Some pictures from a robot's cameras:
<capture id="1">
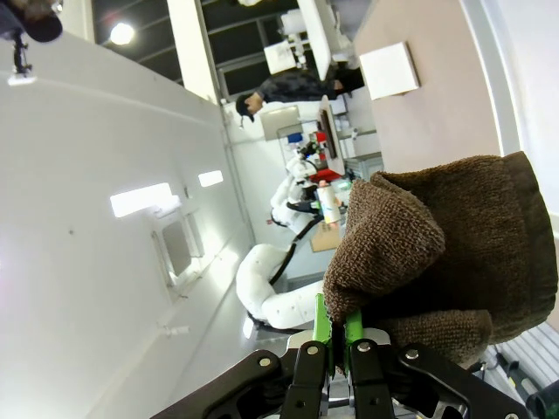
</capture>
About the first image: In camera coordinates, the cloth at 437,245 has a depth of 0.11 m.
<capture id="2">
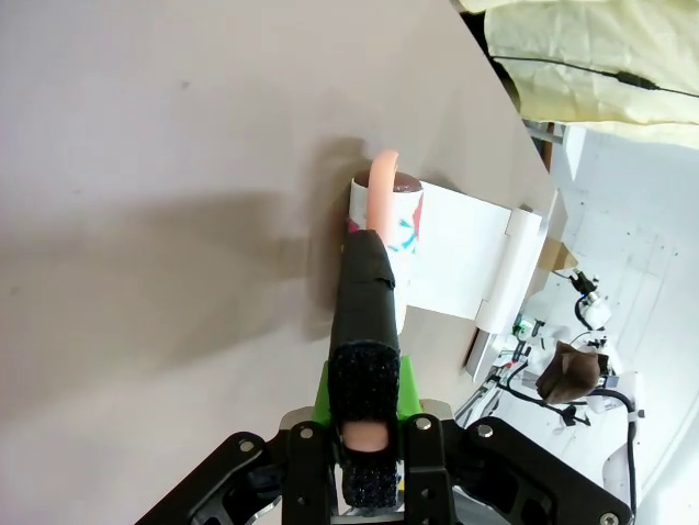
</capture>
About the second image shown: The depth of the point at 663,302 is 2.99 m.
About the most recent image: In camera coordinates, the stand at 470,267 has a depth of 0.32 m.
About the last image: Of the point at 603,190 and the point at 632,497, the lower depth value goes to the point at 632,497.
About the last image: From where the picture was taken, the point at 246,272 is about 0.19 m away.
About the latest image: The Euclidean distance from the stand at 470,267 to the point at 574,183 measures 4.07 m.
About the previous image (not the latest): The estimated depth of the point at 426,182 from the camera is 0.14 m.
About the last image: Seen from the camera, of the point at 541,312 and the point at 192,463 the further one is the point at 541,312.
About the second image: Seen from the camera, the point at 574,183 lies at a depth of 3.62 m.
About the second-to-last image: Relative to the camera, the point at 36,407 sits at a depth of 1.08 m.
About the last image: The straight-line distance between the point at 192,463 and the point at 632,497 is 1.11 m.
